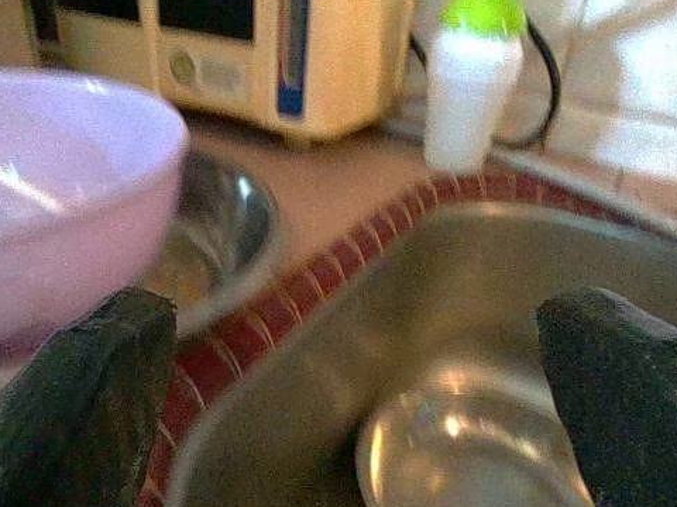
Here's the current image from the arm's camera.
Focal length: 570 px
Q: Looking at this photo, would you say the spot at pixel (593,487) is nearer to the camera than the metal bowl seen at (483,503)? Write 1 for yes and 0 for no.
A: 1
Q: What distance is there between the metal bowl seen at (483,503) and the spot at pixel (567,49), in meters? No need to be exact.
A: 0.30 meters
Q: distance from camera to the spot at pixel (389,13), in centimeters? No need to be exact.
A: 35 centimeters
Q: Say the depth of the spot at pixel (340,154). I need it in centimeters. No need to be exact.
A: 37 centimeters
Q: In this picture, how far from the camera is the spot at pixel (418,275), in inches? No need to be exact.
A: 13 inches
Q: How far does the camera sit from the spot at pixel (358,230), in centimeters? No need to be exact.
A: 28 centimeters
